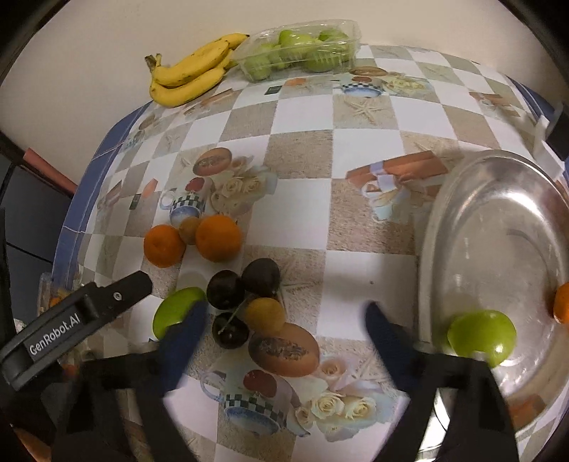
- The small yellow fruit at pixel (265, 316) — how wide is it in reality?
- 2.6 centimetres
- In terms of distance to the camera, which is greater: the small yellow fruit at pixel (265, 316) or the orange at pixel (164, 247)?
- The orange
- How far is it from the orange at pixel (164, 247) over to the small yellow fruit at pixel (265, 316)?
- 10.6 centimetres
